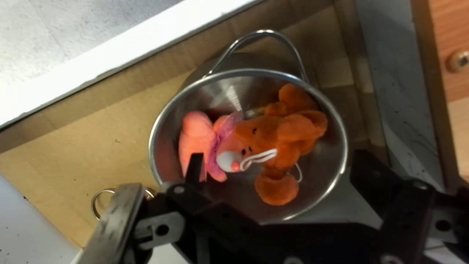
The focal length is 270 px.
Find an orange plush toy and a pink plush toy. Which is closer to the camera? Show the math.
Orange plush toy: at (279, 135), depth ≈ 15.8 cm
Pink plush toy: at (207, 138), depth ≈ 18.4 cm
Compare the depths: 15.8 < 18.4
Answer: orange plush toy
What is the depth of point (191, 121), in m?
0.18
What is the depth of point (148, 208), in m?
0.11
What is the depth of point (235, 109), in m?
0.20
